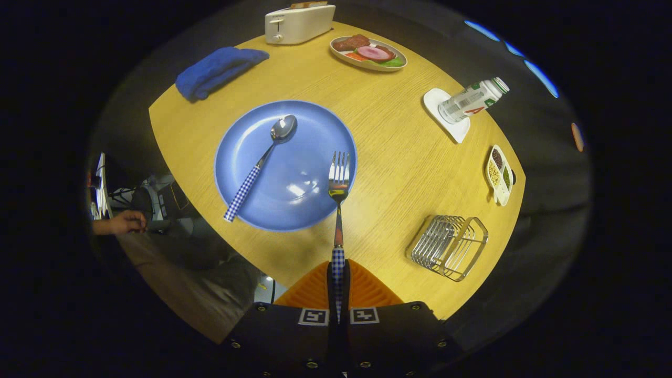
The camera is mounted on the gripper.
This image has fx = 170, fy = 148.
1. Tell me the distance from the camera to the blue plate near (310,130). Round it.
~24 centimetres.
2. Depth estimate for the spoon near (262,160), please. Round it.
~22 centimetres.
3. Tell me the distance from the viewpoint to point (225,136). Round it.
~19 centimetres.
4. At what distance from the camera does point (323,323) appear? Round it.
~6 centimetres.
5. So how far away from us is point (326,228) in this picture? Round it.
~24 centimetres.
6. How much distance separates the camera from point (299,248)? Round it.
~23 centimetres.
